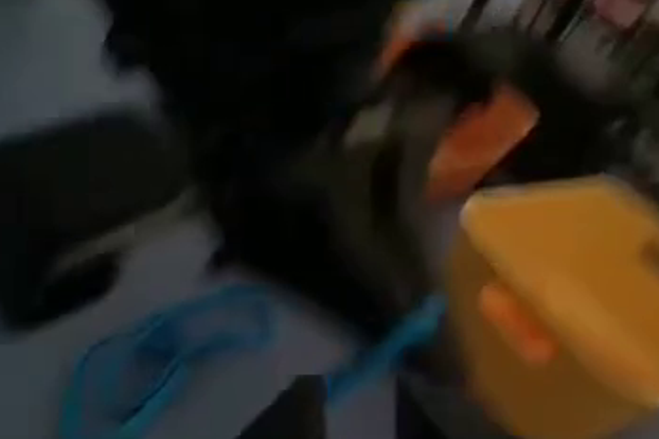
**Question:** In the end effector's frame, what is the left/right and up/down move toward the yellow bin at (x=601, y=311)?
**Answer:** Right by 208 mm, down by 115 mm

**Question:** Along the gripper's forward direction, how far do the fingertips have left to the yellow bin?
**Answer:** ~324 mm

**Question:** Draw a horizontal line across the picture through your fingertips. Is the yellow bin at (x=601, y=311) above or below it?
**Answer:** Above

